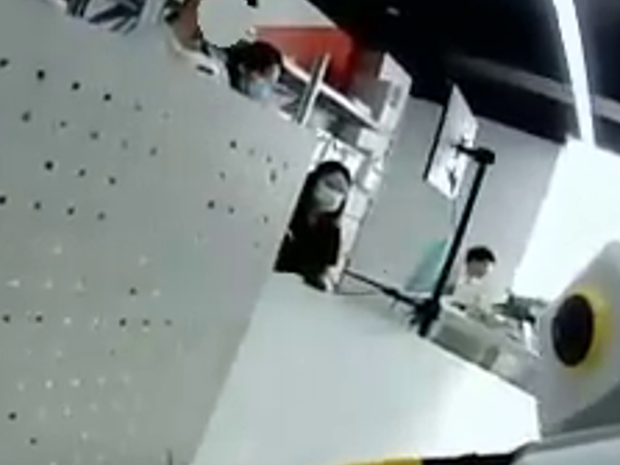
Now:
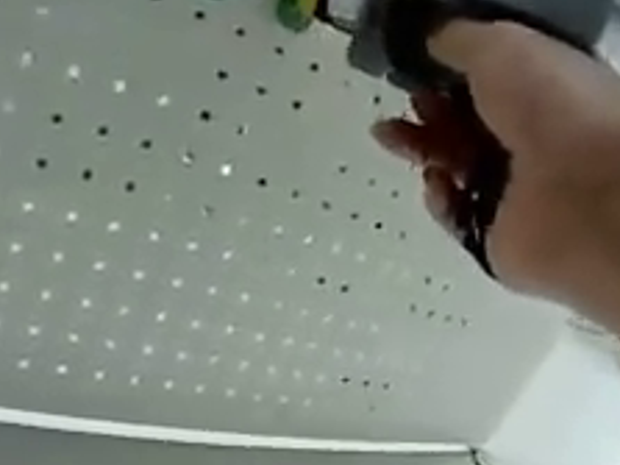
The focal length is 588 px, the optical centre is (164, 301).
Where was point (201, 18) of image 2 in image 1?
out of view
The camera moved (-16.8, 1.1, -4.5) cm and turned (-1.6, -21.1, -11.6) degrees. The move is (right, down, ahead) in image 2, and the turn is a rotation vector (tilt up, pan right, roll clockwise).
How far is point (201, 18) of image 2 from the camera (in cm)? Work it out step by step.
In image 1: out of view, so can't triangulate
Estimated depth ≈ 28.4 cm
